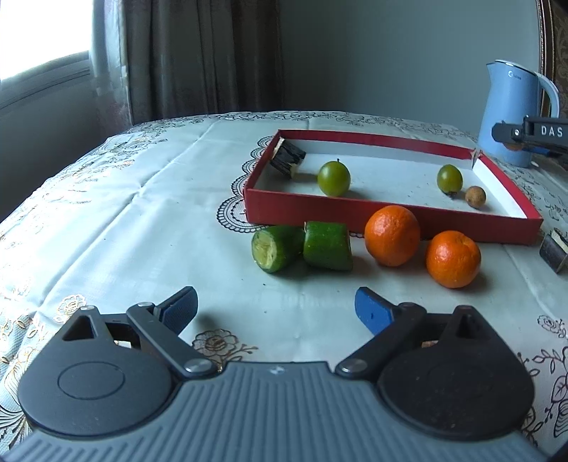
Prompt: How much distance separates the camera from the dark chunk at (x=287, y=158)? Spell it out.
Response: Twenty-eight centimetres

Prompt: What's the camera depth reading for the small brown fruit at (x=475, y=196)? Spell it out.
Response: Twenty-four centimetres

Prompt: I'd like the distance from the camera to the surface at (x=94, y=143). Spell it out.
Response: Sixty-nine centimetres

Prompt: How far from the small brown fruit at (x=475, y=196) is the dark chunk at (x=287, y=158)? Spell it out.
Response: Twenty-two centimetres

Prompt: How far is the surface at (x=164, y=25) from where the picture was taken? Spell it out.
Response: Fifty-seven centimetres

